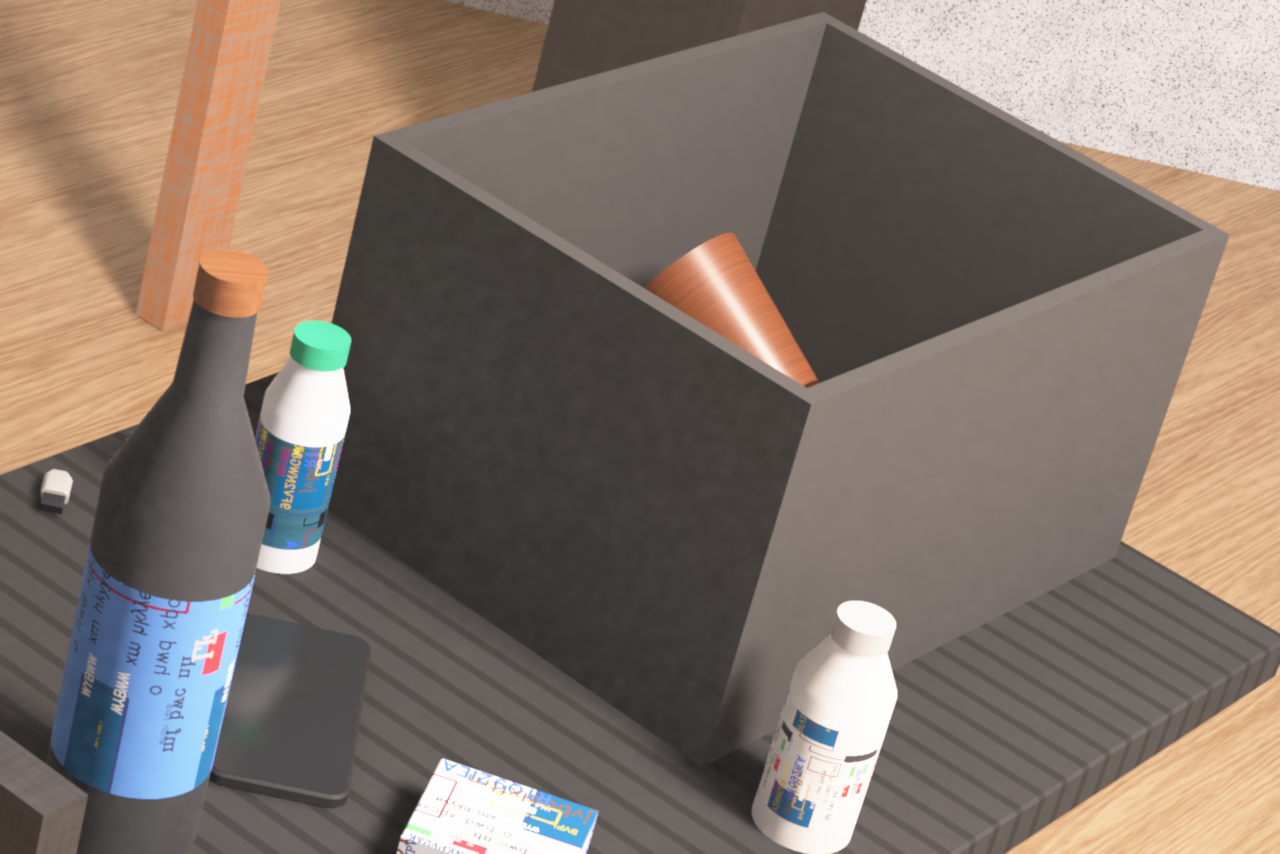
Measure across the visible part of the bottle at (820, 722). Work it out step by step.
True span ≈ 5.2 cm
Edge pixels: (782, 710), (881, 742)
Apparent span = √((881 - 782)² + (742 - 710)²) = 104 px
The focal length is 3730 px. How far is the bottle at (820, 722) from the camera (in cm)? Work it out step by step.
Depth = focal length × true span / apparent span = 3730 × 5.2 / 104 = 186.5 cm
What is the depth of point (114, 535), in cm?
165.9
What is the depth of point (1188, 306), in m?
2.12
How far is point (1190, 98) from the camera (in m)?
4.63
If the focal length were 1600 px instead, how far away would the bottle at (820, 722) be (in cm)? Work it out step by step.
Depth = focal length × true span / apparent span = 1600 × 5.2 / 104 = 80.0 cm
